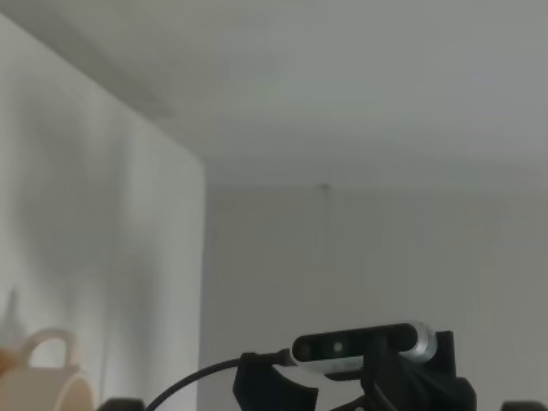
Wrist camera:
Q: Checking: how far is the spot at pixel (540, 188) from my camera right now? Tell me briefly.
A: About 90.3 cm from the camera.
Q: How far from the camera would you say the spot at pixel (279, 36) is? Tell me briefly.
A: 50.9 cm from the camera.
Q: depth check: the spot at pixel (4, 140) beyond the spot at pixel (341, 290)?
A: No
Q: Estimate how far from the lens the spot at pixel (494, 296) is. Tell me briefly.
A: About 91.3 cm.
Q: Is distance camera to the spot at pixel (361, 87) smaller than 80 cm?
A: Yes
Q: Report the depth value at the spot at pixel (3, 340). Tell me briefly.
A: Depth: 42.8 cm.
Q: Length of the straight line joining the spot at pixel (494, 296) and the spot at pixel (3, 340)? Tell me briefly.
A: I get 63.2 cm.
